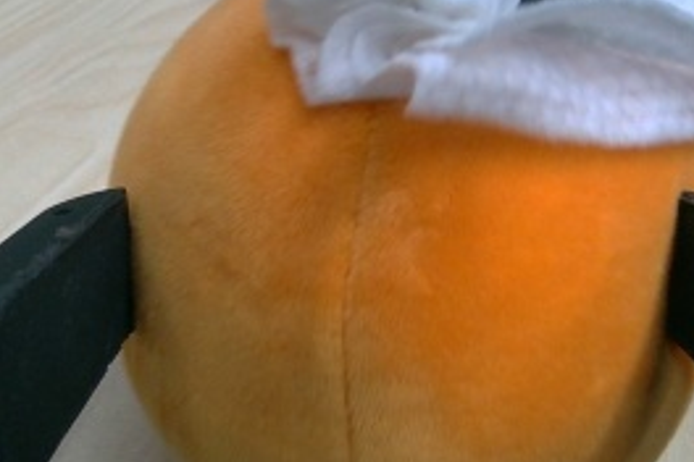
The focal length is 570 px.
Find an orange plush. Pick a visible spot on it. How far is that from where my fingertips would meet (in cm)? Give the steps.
Where the fingertips would meet: pixel (393, 211), depth ≈ 11.4 cm
Orange plush: pixel (400, 266), depth ≈ 7.6 cm
Ahead = object depth − fingertip depth = 7.6 − 11.4 = -3.8 cm
Right of the fingertips ≈ -0.2 cm
Down from the fingertips ≈ 0.5 cm
Total distance = √(ahead² + right² + down²) = √((-3.8)² + (-0.2)² + 0.5²) = 3.8 cm
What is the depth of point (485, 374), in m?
0.076
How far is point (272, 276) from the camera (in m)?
0.083
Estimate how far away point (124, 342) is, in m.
0.092
